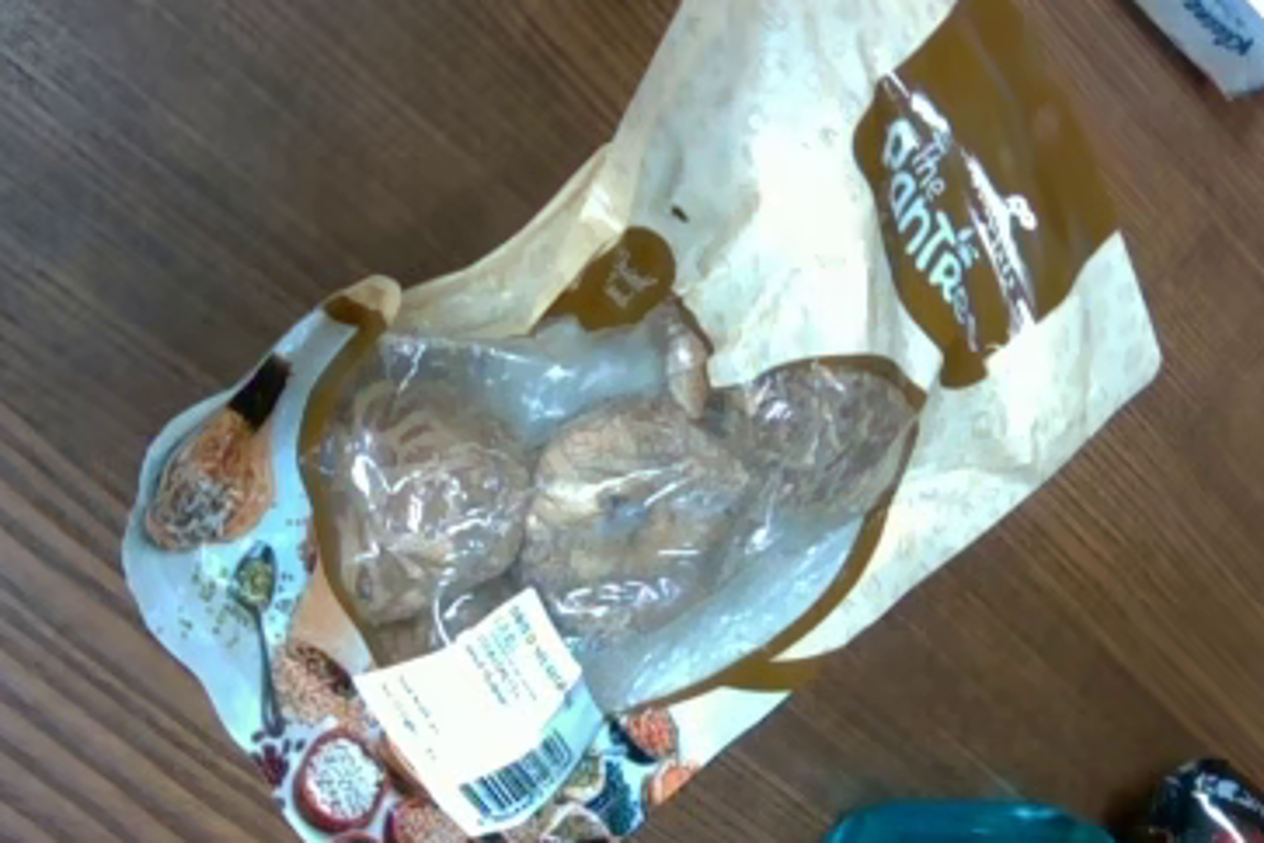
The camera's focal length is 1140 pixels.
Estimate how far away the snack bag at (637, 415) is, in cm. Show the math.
Actual size ≈ 21.2 cm
Edges: (247, 748), (1045, 68)
Size in the image = √((1045 − 247)² + (748 − 68)²) = 1048 px
Distance from the camera = focal length × actual size ÷ size in the image = 1140 × 21.2 ÷ 1048 = 23.1 cm
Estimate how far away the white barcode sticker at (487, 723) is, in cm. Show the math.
Actual size ≈ 3.7 cm
Edges: (409, 764), (579, 676)
Size in the image = √((579 − 409)² + (764 − 676)²) = 191 px
Distance from the camera = focal length × actual size ÷ size in the image = 1140 × 3.7 ÷ 191 = 22.1 cm
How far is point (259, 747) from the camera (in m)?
0.206
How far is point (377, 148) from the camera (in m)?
0.224
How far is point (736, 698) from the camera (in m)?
0.261
